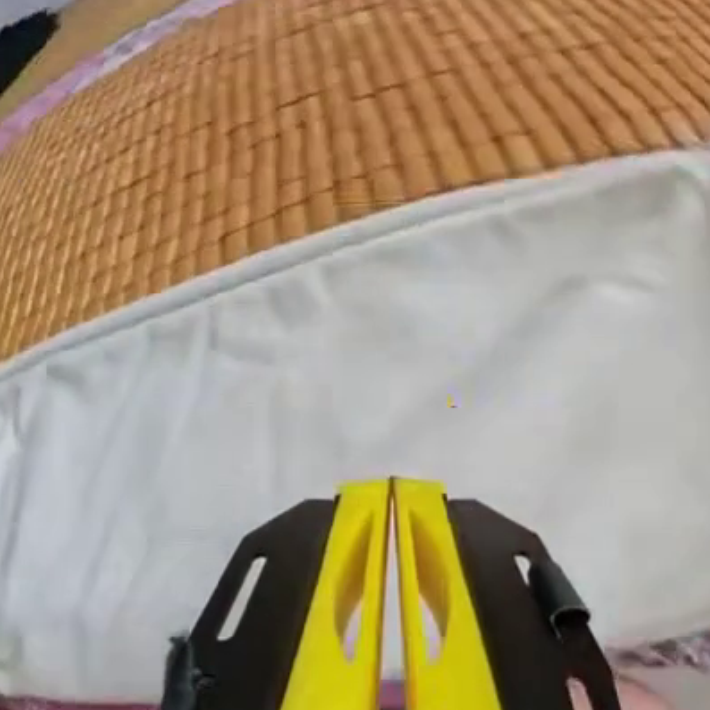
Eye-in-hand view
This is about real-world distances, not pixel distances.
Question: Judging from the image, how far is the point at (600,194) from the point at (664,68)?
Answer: Roughly 19.8 cm in a straight line.

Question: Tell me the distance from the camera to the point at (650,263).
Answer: The point at (650,263) sits about 27.1 cm away.

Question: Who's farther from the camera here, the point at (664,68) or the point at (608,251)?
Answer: The point at (664,68) is the farther one.

